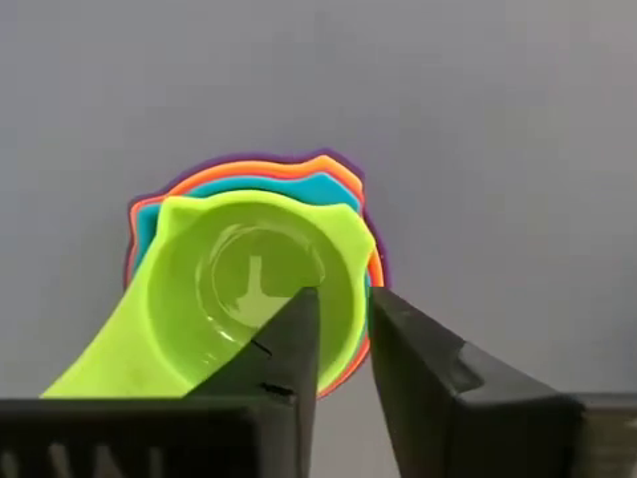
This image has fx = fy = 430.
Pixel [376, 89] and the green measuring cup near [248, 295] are 0.096 m apart.
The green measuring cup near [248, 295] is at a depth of 0.134 m.
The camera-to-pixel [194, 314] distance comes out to 0.129 m.
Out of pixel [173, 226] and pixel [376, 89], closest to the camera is pixel [173, 226].
